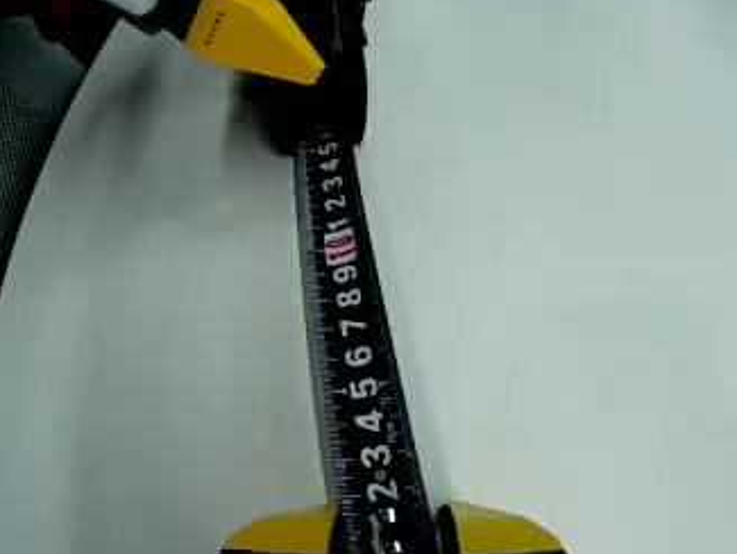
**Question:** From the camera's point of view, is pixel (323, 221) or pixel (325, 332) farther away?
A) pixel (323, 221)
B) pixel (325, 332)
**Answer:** A

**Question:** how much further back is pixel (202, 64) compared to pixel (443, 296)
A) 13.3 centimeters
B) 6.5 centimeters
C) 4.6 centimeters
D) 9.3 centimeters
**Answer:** D

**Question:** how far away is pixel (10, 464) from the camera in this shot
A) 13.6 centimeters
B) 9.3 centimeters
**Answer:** A

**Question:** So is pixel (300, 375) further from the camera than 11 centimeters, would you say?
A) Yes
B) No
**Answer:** A

